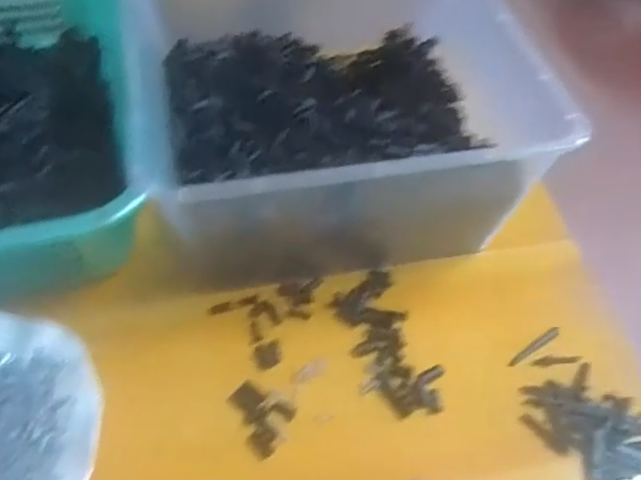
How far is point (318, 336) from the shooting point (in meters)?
0.48

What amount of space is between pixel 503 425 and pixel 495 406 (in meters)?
0.01

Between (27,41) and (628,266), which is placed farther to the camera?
(628,266)

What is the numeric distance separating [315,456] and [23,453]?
0.18 m

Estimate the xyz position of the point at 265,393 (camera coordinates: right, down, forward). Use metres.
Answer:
(-0.038, 0.108, 0.451)

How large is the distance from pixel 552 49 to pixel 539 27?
8.2cm

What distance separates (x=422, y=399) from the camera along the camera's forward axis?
0.45 meters

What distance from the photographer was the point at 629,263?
6.784 ft

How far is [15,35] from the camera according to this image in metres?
0.67

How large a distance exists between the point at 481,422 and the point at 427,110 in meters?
0.27

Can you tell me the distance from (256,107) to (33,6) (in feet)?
0.91

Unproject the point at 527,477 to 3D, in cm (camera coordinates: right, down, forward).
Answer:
(13.8, 15.8, 42.5)

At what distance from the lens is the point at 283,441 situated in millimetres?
432

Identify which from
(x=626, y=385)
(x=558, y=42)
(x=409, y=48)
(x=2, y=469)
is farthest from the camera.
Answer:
(x=558, y=42)

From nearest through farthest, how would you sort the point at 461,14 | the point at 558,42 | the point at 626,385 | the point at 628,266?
1. the point at 626,385
2. the point at 461,14
3. the point at 558,42
4. the point at 628,266

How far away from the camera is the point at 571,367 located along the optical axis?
1.553ft

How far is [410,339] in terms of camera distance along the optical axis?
1.585ft

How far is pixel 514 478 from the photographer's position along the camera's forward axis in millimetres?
424

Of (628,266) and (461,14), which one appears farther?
(628,266)

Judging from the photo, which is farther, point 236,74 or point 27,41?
point 27,41

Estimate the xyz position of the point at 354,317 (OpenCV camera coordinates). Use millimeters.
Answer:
(26, 60, 490)

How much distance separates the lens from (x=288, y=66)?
0.62 metres

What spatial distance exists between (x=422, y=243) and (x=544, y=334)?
11.8cm
